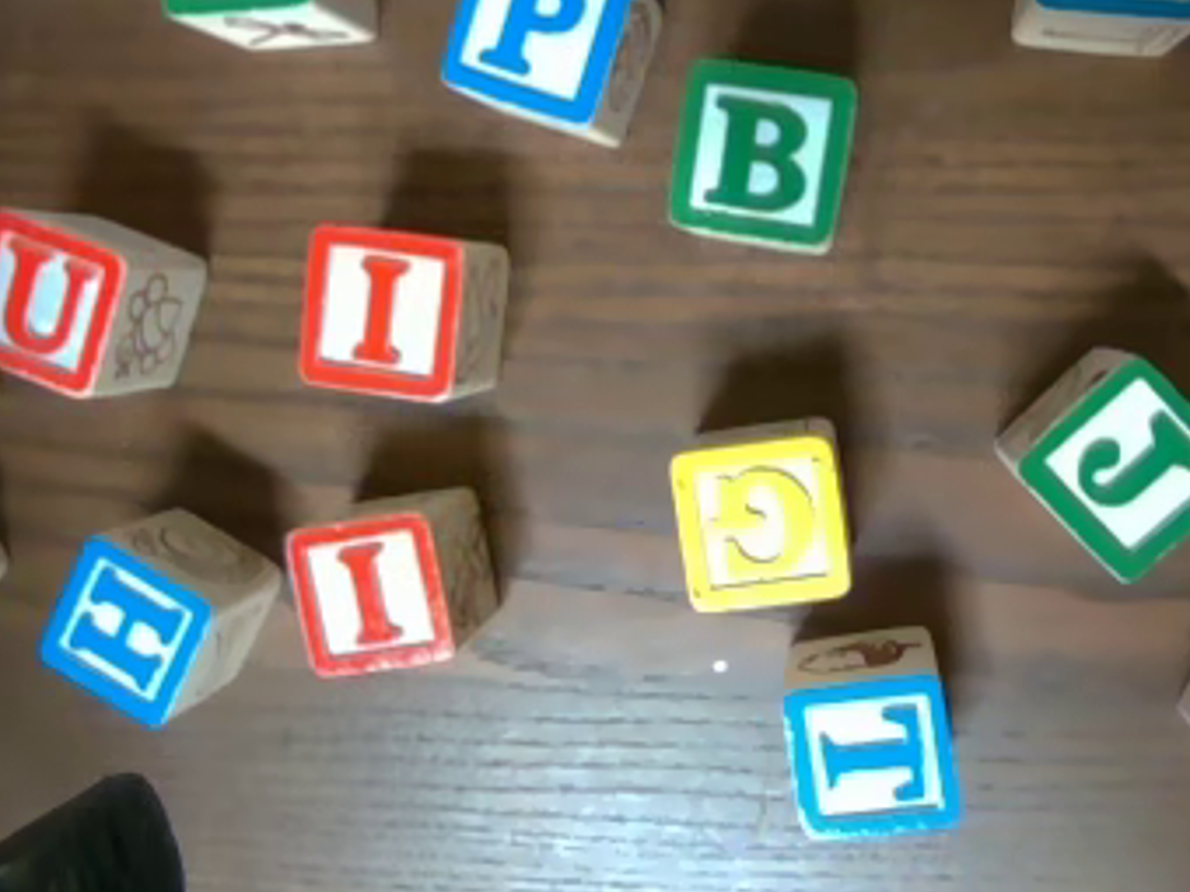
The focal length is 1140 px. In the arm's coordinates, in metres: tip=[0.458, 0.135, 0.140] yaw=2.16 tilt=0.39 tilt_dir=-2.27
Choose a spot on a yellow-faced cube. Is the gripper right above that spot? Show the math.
Yellow-faced cube: at (754, 477)
Going straight down, the gripper lands at: (790, 579)
Error right in the picture ≈ -0.007 m
Error up in the picture ≈ 0.019 m
Picture right, in the arm's axes = (cos(yaw), sin(yaw)) = (cos(2.16), sin(2.16)) = (-0.556, 0.831)
Picture up, in the arm's axes = (-sin(yaw), cos(yaw)) = (-0.831, -0.556)
Move = error right × picture right + error up × picture up = -0.007 × (-0.556, 0.831) + 0.019 × (-0.831, -0.556) = (-0.012, -0.016) m
New position = tip + move = (0.458, 0.135) + (-0.012, -0.016) = (0.446, 0.119) m
Length of the move = √((-0.012)² + (-0.016)²) = 0.02000 m
Lined up (within 0.02 m)? 0.02000 ≥ 0.02, so no
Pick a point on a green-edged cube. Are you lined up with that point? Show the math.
Green-edged cube: at (764, 155)
Going straight down, the gripper lands at: (790, 579)
Error right in the picture ≈ -0.005 m
Error up in the picture ≈ 0.077 m
Picture right, in the arm's axes = (cos(yaw), sin(yaw)) = (cos(2.16), sin(2.16)) = (-0.556, 0.831)
Picture up, in the arm's axes = (-sin(yaw), cos(yaw)) = (-0.831, -0.556)
Move = error right × picture right + error up × picture up = -0.005 × (-0.556, 0.831) + 0.077 × (-0.831, -0.556) = (-0.061, -0.047) m
New position = tip + move = (0.458, 0.135) + (-0.061, -0.047) = (0.397, 0.088) m
Length of the move = √((-0.061)² + (-0.047)²) = 0.077 m
Lined up (within 0.02 m)? 0.077 ≥ 0.02, so no
